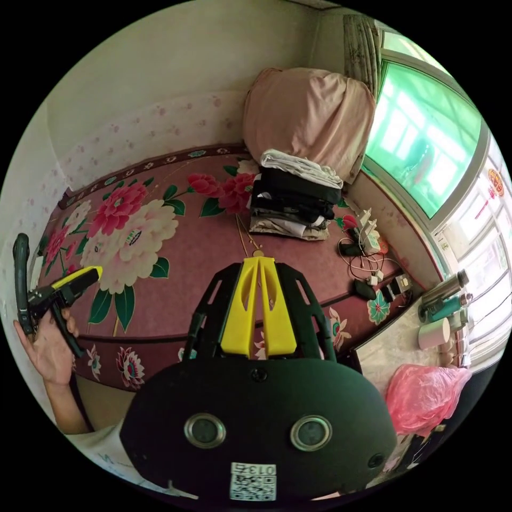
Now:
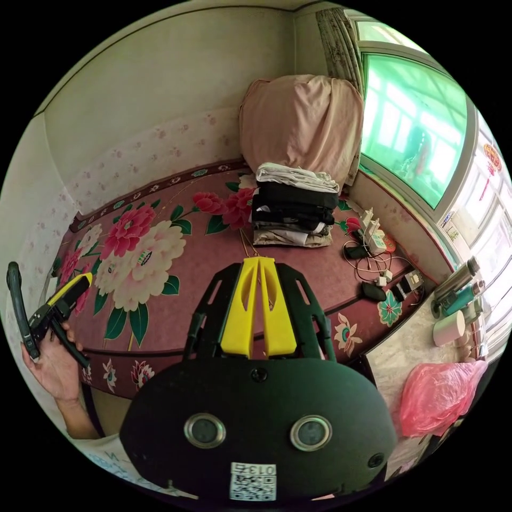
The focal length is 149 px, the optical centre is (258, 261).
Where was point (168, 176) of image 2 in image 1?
[163, 154]
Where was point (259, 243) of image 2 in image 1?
[255, 230]
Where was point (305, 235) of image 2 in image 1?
[303, 227]
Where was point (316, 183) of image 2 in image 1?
[320, 176]
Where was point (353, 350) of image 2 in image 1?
[342, 345]
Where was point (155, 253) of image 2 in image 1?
[145, 232]
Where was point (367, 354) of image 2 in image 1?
[357, 351]
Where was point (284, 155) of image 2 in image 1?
[288, 145]
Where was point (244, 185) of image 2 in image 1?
[243, 170]
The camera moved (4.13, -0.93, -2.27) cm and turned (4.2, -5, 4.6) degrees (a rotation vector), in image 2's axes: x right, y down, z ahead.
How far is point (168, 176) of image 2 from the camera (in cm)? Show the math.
In image 1: (163, 154)
Lens distortion: too large to triangulate
Estimated depth: about 161.0 cm
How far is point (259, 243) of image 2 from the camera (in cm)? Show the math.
In image 1: (255, 230)
Lens distortion: small
With the camera's turn undone = (255, 230) rotated by (-4.2, 5, -4.6) degrees = (266, 241)
Disparity in x = 266 - 259 = 7 px, too small to triangulate
Estimated depth: about 87.5 cm
